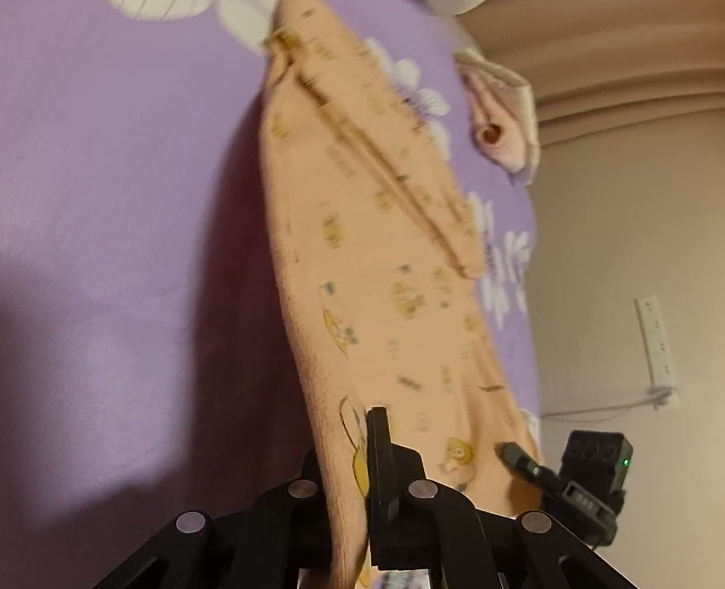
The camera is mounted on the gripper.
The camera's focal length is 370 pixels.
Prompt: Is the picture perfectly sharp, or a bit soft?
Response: A bit soft and blurry

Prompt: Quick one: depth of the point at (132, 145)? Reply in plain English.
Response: Roughly 4.4 inches.

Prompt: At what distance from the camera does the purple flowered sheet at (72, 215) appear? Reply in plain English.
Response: 3.5 inches from the camera.

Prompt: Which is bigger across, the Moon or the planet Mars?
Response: Mars

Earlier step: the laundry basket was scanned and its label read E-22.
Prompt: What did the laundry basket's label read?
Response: E-22

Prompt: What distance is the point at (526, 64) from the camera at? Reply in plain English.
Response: The depth is 46.6 inches.

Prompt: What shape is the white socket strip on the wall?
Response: It is a long, narrow rectangle.

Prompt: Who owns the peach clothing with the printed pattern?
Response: I can't tell from the photo who owns it.

